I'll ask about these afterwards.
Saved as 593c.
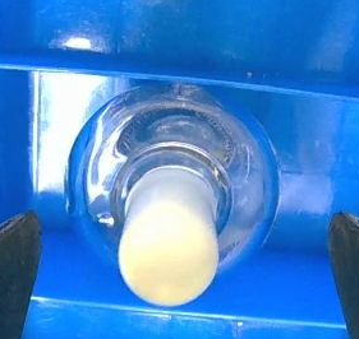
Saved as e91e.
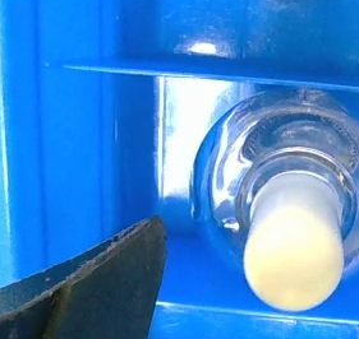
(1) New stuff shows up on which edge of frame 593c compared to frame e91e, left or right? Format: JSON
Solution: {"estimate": "right"}
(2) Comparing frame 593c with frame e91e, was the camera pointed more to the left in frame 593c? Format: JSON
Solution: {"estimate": "no"}
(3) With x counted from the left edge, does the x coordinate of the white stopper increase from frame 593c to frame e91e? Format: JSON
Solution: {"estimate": "yes"}
